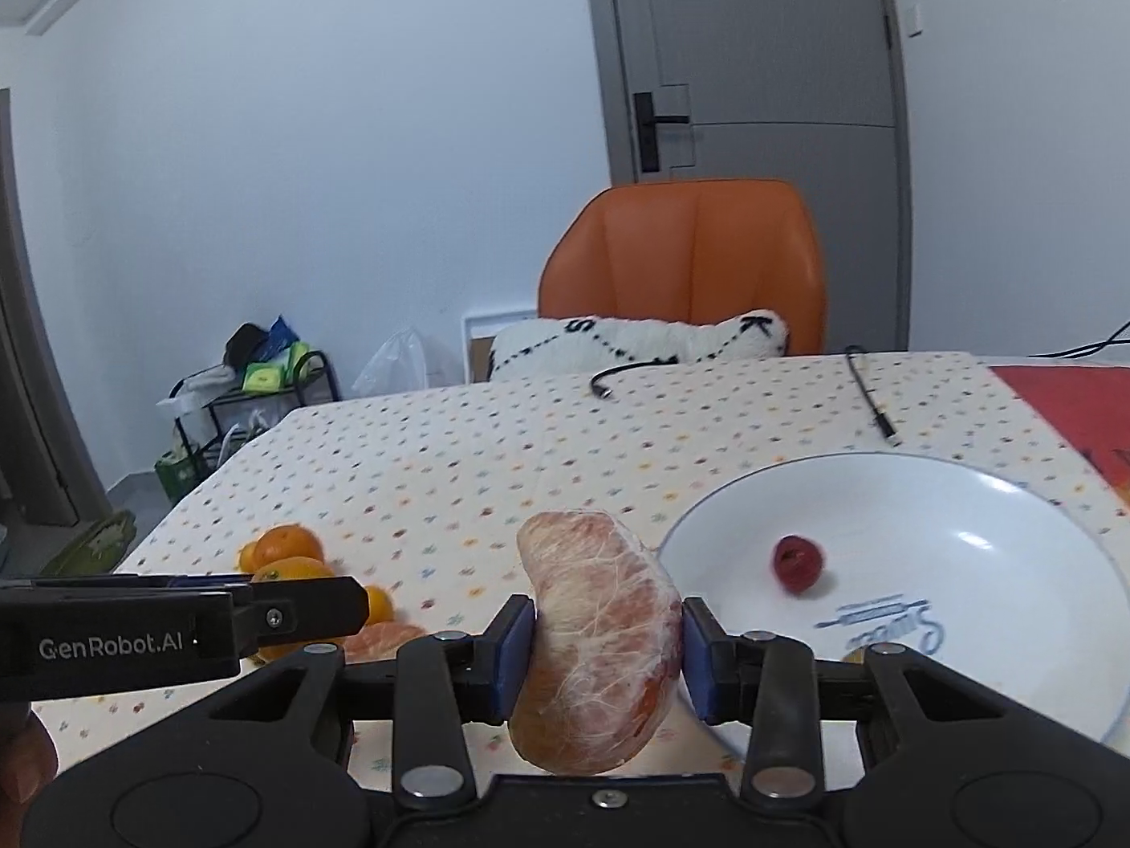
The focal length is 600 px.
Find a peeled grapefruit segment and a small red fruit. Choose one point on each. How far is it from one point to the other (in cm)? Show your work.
Peeled grapefruit segment: pixel (603, 651), depth ~ 12.4 cm
Small red fruit: pixel (798, 563), depth ~ 25.3 cm
Difference in the image plane ~ 8.4 cm
Depth difference = 25.3 - 12.4 = 12.9 cm
Total distance = sqrt(difference in the image plane**2 + depth difference**2) = sqrt(8.4**2 + 12.9**2) = 15.4 cm
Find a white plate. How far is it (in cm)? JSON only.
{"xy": [1075, 603], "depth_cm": 19.6}
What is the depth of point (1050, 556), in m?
0.221
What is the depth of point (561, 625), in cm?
13.1
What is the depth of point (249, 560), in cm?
31.1
